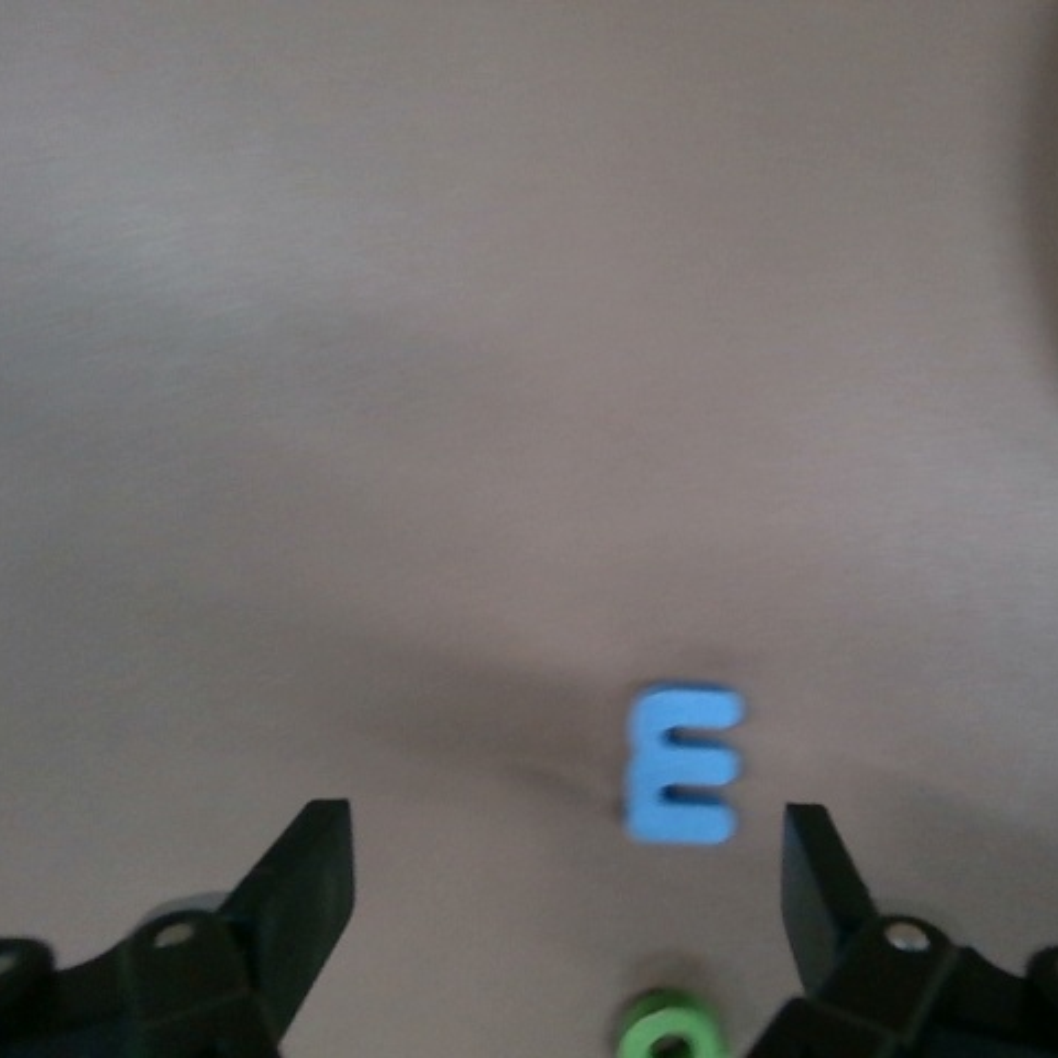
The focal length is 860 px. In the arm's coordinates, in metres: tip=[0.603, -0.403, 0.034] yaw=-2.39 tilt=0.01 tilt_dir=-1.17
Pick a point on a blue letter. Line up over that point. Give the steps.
Blue letter: pixel (668, 761)
Spot straight below the gripper: (576, 787)
Offset right in the image: about 0.022 m
Offset up in the image: about 0.007 m
Image right, in the arm's axes = (cos(yaw), sin(yaw)) = (cos(-2.39), sin(-2.39)) = (-0.731, -0.683)
Image up, in the arm's axes = (-sin(yaw), cos(yaw)) = (0.683, -0.731)
Move = offset right * image right + offset up * image up = 0.022 * (-0.731, -0.683) + 0.007 * (0.683, -0.731) = (-0.011, -0.020) m
Goal = tip + move = (0.603, -0.403) + (-0.011, -0.020) = (0.592, -0.423) m
Distance to move = sqrt((-0.011)^2 + (-0.020)^2) = 0.023 m
Already lined up (within 0.02 m)? 0.023 >= 0.02, so no
